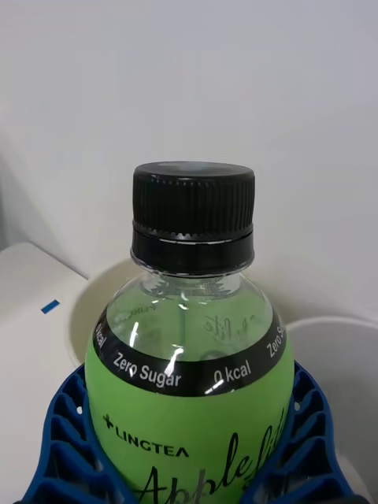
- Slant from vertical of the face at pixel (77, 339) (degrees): 36
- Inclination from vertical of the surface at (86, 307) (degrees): 28
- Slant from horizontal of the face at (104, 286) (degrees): 69
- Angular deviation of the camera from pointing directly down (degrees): 51
